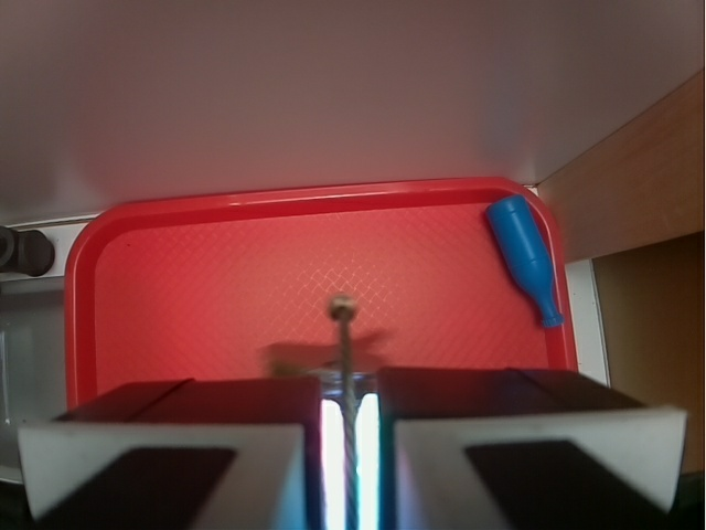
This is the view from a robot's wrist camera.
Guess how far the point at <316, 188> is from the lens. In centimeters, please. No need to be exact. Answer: 31 centimeters
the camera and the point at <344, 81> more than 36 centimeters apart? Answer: nope
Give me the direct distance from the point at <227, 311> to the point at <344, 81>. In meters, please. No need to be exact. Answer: 0.20 meters
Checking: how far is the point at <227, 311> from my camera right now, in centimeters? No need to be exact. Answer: 31 centimeters
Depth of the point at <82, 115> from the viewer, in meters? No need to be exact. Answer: 0.19 meters
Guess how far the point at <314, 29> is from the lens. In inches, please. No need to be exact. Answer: 6 inches
